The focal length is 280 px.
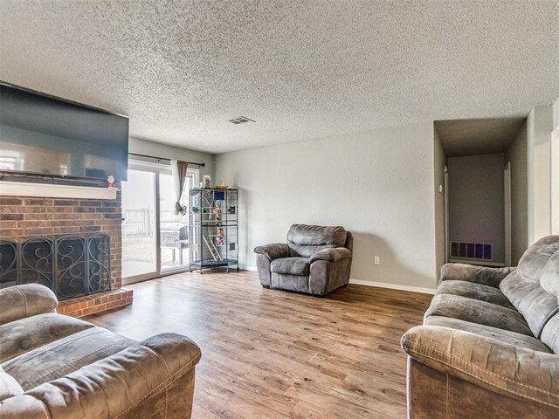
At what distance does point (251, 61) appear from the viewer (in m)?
2.27

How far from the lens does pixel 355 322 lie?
2824 mm

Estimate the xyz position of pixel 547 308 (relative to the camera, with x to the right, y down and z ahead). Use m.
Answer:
(1.45, 0.54, 1.52)

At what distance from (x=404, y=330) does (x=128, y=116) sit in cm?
397

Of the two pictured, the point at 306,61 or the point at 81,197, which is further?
the point at 81,197

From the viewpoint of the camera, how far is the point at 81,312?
3078 millimetres

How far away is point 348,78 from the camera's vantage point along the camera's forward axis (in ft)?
8.37

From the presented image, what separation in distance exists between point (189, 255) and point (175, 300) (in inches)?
83.7

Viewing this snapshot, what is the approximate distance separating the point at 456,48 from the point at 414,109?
1330mm

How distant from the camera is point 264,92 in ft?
9.45

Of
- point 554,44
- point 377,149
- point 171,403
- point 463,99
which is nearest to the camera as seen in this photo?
point 171,403

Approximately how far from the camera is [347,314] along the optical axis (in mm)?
3047

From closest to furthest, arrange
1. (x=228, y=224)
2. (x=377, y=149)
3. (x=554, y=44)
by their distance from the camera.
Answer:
(x=554, y=44)
(x=377, y=149)
(x=228, y=224)

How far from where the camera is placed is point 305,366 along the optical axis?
2.05 m

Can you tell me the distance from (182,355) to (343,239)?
331 cm

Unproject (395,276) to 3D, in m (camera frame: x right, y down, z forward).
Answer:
(1.67, 0.96, 4.05)

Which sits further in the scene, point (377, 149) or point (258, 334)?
point (377, 149)

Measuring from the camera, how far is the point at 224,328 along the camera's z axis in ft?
8.87

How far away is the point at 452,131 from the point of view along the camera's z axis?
170 inches

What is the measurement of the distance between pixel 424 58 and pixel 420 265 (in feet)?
8.86

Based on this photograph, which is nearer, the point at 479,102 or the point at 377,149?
the point at 479,102

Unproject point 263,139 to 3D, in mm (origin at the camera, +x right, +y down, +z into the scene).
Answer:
(-275, -1196, 4785)

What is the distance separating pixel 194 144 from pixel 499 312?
4.80m
